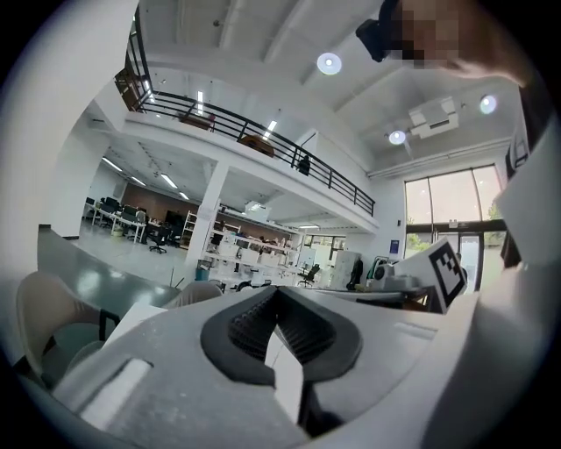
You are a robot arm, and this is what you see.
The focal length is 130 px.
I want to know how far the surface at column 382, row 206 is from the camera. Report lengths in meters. 4.370 meters
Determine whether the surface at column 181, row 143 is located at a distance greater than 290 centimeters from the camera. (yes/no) no
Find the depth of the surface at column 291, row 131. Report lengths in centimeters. 503.1 centimeters
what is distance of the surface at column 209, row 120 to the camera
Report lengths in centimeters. 226.9 centimeters
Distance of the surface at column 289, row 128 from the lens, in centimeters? 490.8 centimeters
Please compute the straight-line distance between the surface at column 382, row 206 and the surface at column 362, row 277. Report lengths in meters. 2.831 meters
